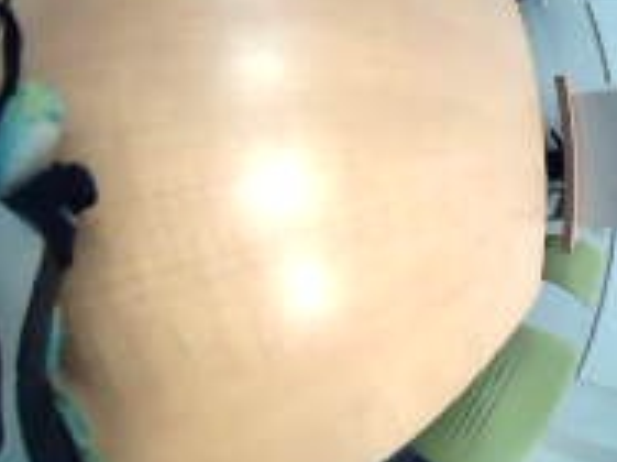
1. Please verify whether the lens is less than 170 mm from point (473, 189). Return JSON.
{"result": true}
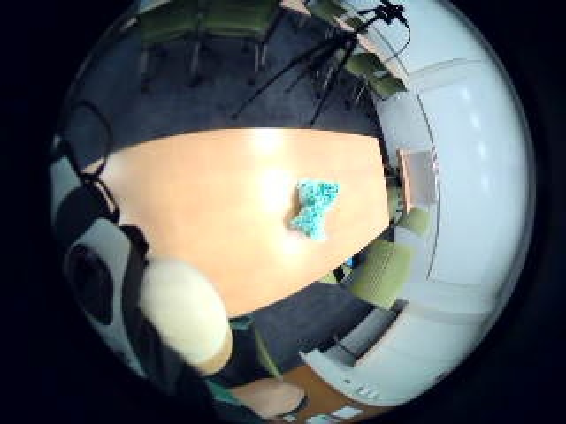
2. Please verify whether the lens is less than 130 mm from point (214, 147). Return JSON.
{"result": false}
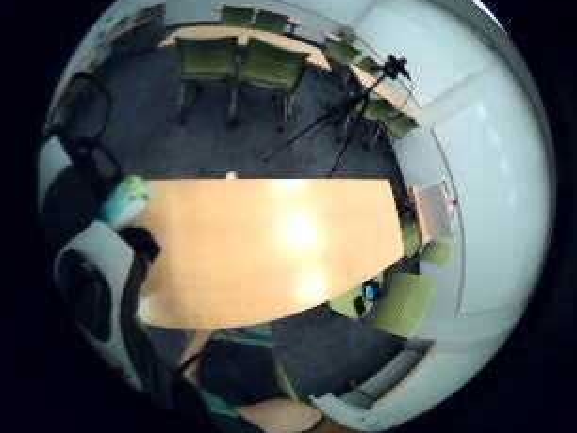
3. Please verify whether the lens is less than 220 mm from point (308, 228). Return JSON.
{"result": false}
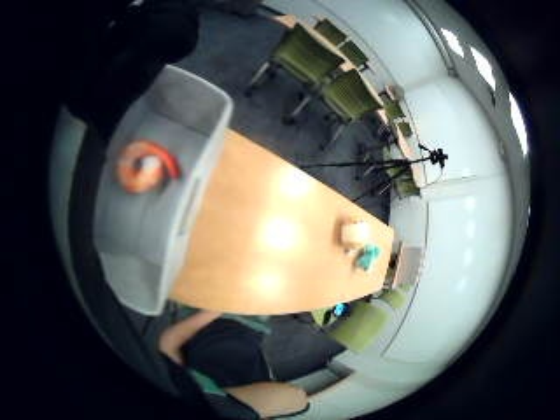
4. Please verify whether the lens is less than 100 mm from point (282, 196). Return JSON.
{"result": false}
